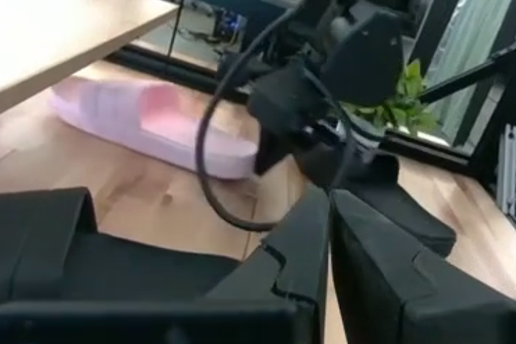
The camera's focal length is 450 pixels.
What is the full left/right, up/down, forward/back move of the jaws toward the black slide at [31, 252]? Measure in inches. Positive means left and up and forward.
[+6.1, -3.8, +4.6]
